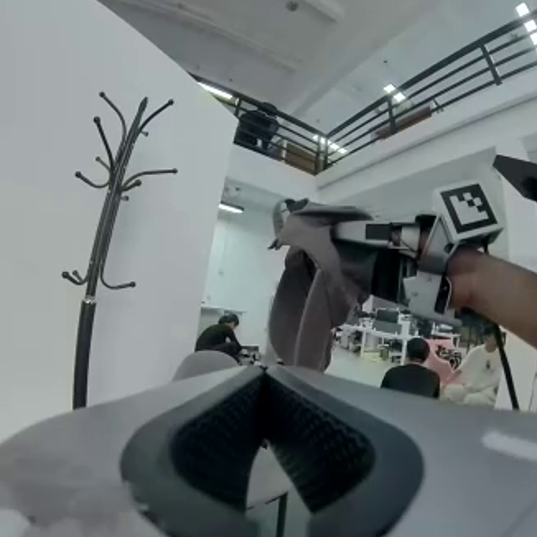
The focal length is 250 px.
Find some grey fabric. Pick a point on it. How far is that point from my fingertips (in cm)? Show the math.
Where the fingertips would meet: pixel (271, 349), depth: about 11.0 cm
Grey fabric: pixel (325, 280), depth: about 28.0 cm
Ahead = object depth - fingertip depth = 28.0 - 11.0 = 17.0 cm
Right of the fingertips: about 7.4 cm
Down from the fingertips: about 0.0 cm
Total distance = sqrt(ahead^2 + right^2 + down^2) = sqrt(17.0^2 + 7.4^2 + 0.0^2) = 18.5 cm
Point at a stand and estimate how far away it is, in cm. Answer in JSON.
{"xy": [116, 183], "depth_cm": 79.0}
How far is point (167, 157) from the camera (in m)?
1.156
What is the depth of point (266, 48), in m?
4.628
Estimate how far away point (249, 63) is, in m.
5.117
